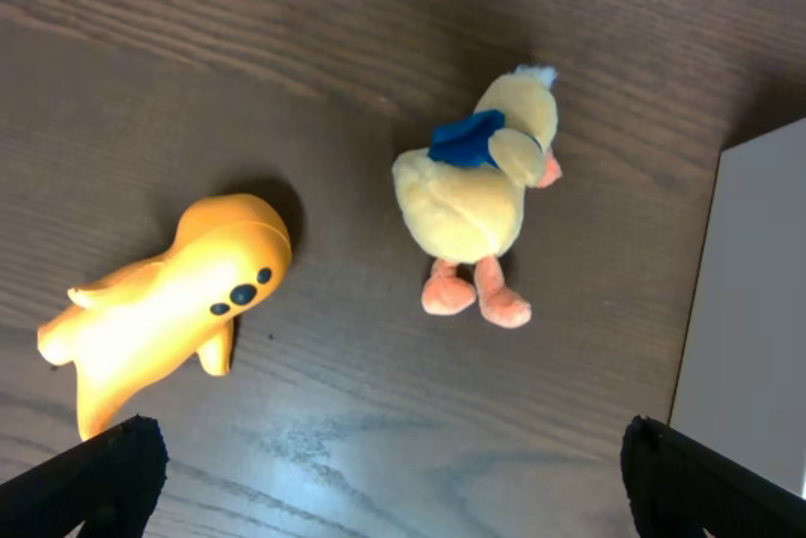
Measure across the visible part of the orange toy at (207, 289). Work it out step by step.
True size: about 12.8 cm
Opposite edges: (78, 379), (286, 235)
Size in pixels = sqrt((286 - 78)^2 + (379 - 235)^2) = 253 px
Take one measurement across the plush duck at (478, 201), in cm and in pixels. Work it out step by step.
True size: about 11.3 cm
Opposite edges: (474, 109), (484, 317)
Size in pixels = sqrt((484 - 474)^2 + (317 - 109)^2) = 208 px
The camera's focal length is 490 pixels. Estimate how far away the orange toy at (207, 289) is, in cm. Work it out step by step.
Depth = focal length * true size / size in pixels = 490 * 12.8 / 253 = 24.8 cm
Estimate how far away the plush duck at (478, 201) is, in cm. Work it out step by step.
Depth = focal length * true size / size in pixels = 490 * 11.3 / 208 = 26.6 cm
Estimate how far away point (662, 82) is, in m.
0.317
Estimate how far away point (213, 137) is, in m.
0.311
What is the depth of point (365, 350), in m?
0.308
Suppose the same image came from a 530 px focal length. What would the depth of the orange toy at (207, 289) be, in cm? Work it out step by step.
Depth = focal length * true size / size in pixels = 530 * 12.8 / 253 = 26.8 cm
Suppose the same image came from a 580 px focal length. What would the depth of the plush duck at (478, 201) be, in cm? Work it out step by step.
Depth = focal length * true size / size in pixels = 580 * 11.3 / 208 = 31.5 cm
